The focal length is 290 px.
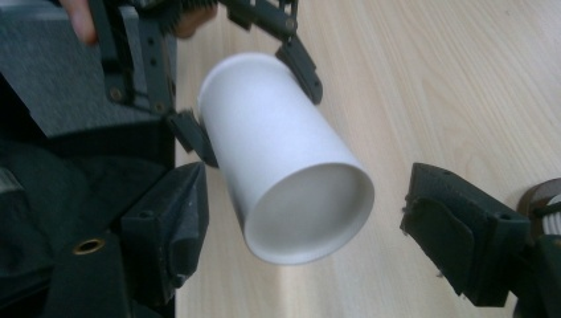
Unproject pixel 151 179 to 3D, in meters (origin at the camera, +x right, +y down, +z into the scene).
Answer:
(-0.147, 0.024, 0.328)

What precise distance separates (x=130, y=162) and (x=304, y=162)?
0.304 metres

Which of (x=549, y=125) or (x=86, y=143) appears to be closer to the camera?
(x=549, y=125)

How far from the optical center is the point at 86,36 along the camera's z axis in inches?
5.59

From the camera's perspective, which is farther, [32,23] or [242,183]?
[32,23]

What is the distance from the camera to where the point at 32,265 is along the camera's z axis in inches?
9.84

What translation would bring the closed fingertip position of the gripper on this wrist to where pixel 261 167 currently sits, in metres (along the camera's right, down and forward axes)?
(-0.016, -0.003, 0.001)

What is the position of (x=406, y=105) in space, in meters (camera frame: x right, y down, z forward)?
(0.122, -0.051, 0.276)

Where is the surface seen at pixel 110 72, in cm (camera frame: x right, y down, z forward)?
(-8.6, -4.4, 14.6)

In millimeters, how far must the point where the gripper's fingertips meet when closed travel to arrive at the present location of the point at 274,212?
21

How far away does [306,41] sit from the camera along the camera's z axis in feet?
0.978

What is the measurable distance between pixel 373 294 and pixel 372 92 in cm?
18.0

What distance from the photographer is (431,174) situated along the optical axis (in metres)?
0.085

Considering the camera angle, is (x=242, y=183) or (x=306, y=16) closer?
(x=242, y=183)

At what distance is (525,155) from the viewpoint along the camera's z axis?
26.5 centimetres

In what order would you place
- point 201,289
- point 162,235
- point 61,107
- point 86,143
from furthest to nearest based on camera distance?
point 61,107 → point 86,143 → point 201,289 → point 162,235

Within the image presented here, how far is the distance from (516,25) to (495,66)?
0.277ft

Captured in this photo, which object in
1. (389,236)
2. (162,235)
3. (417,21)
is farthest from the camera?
(417,21)

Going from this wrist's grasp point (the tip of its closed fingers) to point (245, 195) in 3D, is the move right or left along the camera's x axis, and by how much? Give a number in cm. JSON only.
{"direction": "left", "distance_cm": 2.2}

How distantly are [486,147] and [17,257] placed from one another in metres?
0.431

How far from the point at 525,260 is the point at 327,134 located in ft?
0.254

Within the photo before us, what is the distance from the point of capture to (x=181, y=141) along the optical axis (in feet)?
0.535

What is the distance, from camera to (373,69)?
0.956 ft

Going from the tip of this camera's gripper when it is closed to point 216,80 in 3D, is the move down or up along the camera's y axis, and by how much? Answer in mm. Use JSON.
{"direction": "up", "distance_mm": 49}

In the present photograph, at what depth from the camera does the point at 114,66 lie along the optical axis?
0.144m

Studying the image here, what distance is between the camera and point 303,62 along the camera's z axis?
16.6 centimetres

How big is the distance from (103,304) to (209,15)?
0.175 meters
